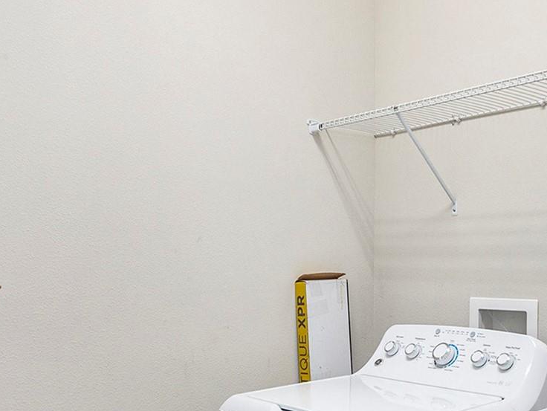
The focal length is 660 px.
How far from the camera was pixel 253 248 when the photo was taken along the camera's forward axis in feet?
6.65

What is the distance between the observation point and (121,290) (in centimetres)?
180

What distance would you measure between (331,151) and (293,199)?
0.78ft

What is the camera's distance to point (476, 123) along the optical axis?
78.9 inches

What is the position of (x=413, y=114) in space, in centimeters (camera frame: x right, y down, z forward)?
(47, -30, 219)

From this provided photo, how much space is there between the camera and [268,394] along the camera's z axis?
160 centimetres

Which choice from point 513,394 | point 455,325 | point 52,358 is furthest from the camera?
point 455,325

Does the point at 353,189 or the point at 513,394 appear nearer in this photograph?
the point at 513,394

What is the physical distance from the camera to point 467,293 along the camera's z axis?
197cm

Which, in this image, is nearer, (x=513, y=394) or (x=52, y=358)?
(x=513, y=394)

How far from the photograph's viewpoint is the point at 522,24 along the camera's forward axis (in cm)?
189

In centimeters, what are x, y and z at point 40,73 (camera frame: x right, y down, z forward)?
(-54, -31, 174)

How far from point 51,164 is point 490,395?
119 centimetres

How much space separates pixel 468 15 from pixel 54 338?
1506mm

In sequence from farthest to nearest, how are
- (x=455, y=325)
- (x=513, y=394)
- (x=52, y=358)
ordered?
(x=455, y=325)
(x=52, y=358)
(x=513, y=394)

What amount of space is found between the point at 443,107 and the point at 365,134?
14.3 inches

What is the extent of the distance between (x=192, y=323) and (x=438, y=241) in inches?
31.7

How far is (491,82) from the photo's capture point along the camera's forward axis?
1.96m

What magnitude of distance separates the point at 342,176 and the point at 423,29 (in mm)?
562

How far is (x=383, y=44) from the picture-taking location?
239 cm

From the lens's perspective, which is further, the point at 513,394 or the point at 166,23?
the point at 166,23

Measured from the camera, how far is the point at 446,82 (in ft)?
6.95

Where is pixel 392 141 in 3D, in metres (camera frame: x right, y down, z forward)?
(0.42, -0.22, 2.30)
